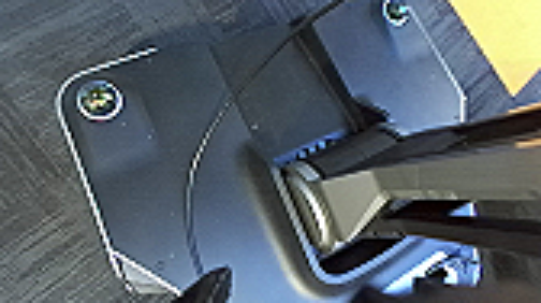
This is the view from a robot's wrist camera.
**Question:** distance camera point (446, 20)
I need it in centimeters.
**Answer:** 106.3 centimeters.

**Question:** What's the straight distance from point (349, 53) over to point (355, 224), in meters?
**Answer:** 0.322 meters.

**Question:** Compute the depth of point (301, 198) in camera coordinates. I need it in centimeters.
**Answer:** 36.3 centimeters.

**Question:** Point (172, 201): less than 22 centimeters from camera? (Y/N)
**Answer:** N.

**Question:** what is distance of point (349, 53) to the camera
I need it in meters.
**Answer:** 0.505 meters.

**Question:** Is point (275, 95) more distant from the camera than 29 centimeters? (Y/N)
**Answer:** Y.

